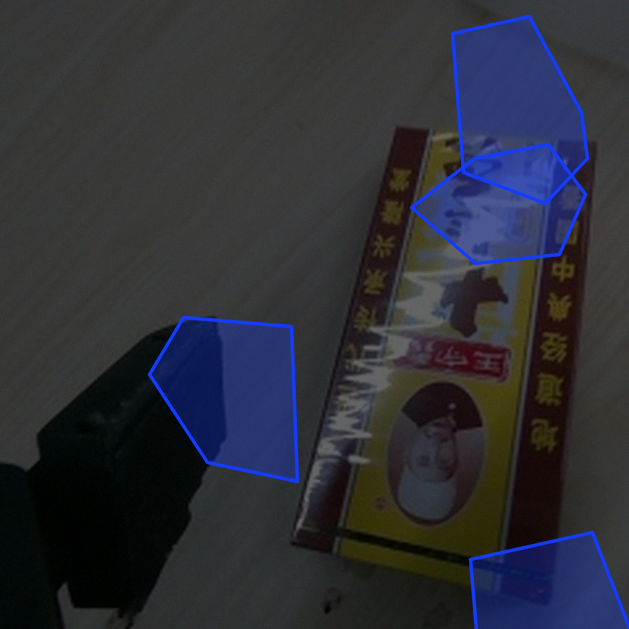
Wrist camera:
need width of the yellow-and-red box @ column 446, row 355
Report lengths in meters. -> About 0.058 m across.
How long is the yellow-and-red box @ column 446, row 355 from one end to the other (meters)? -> Estimated 0.118 m.
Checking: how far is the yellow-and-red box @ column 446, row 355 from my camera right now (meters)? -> It's roughly 0.142 m from the lens.
